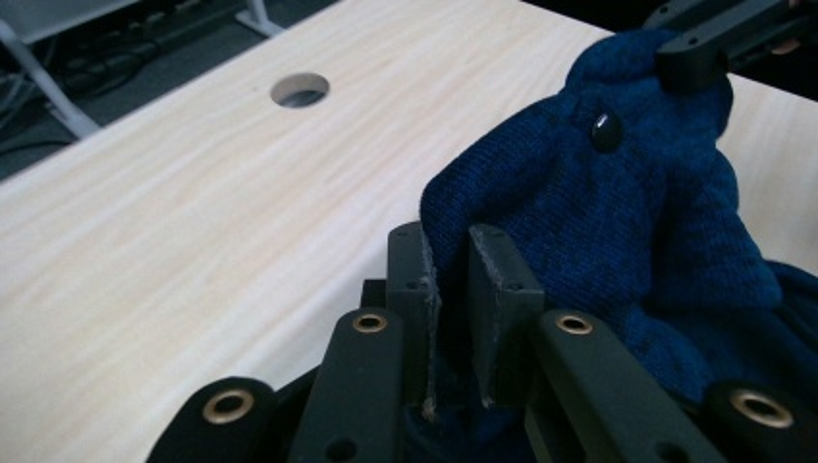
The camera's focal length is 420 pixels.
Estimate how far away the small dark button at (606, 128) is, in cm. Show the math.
Actual size: about 1.0 cm
Edge pixels: (606, 114), (606, 153)
Apparent size = 153 - 114 = 39 px
Depth = focal length * actual size / apparent size = 420 * 1.0 / 39 = 10.8 cm
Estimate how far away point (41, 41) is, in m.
1.488
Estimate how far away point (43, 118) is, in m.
1.422
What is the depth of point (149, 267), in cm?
25.2
